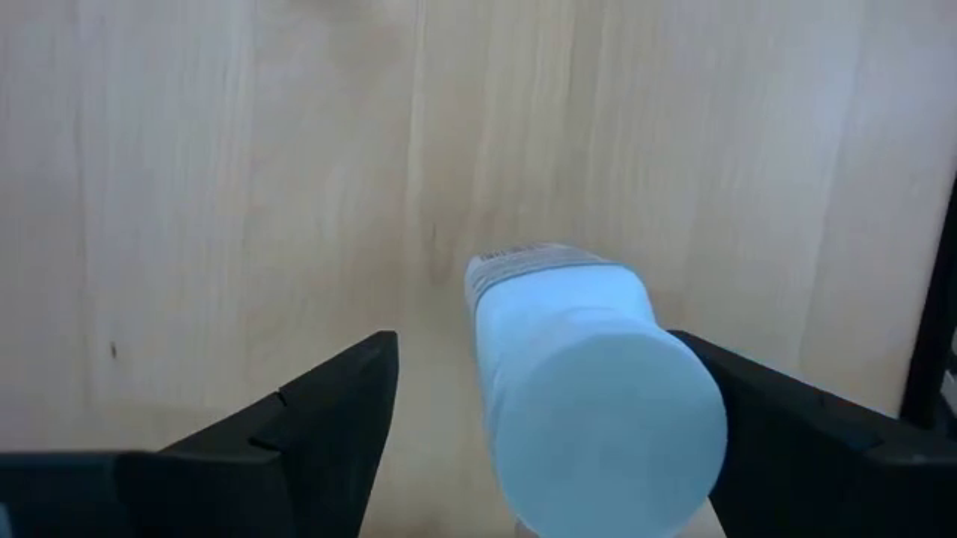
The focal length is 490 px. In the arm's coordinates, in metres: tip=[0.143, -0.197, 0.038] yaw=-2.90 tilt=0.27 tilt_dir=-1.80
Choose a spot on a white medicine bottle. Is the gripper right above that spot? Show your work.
White medicine bottle: pixel (576, 359)
Where the gripper would land: (527, 358)
Error right in the image ≈ -0.001 m
Error up in the image ≈ 0.012 m
Image right, in the arm's axes = (cos(yaw), sin(yaw)) = (cos(-2.90), sin(-2.90)) = (-0.971, -0.239)
Image up, in the arm's axes = (-sin(yaw), cos(yaw)) = (0.239, -0.971)
Move = error right × image right + error up × image up = -0.001 × (-0.971, -0.239) + 0.012 × (0.239, -0.971) = (0.004, -0.011) m
New position = tip + move = (0.143, -0.197) + (0.004, -0.011) = (0.147, -0.208) m
Length of the move = √(0.004² + (-0.011)²) = 0.012 m
Lined up (within 0.02 m)? 0.012 < 0.02, so yes
